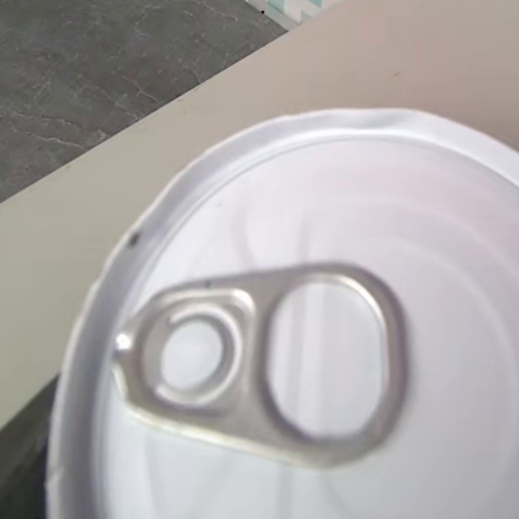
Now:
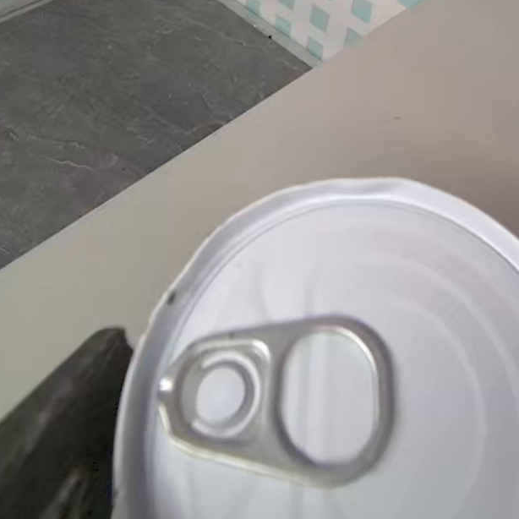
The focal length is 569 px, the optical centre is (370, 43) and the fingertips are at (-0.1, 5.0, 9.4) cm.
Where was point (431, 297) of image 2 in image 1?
[451, 244]
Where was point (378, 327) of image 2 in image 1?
[387, 277]
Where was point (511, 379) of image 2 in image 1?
out of view
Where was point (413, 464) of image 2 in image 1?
[432, 440]
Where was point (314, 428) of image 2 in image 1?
[308, 396]
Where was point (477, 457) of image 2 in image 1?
[513, 437]
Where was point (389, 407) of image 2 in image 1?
[401, 372]
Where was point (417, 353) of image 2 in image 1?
[435, 308]
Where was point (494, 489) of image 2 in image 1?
out of view
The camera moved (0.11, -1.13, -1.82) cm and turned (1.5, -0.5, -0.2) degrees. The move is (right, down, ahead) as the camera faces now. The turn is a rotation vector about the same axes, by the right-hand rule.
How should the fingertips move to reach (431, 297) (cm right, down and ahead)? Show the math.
In image 1: (451, 244)
Lens distortion: small, but non-square pixels can throw off triangulation
Estimated depth ≈ 8.4 cm
Right of the camera ≈ 0.9 cm
Down from the camera ≈ 3.5 cm
Offset = (right, down, depth) - fingertips = (0.9, 3.5, 8.4) - (-0.1, 5.0, 9.4) = (1.0, -1.5, -1.0) cm
Between the fingers? maybe
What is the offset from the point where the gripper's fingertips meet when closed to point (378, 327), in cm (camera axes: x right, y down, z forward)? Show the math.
In image 1: (387, 277)
Lens distortion: small, but non-square pixels can throw off triangulation
Estimated depth ≈ 8.4 cm
Right of the camera ≈ 0.1 cm
Down from the camera ≈ 3.9 cm
Offset = (right, down, depth) - fingertips = (0.1, 3.9, 8.4) - (-0.1, 5.0, 9.4) = (0.2, -1.1, -1.0) cm
Between the fingers? maybe
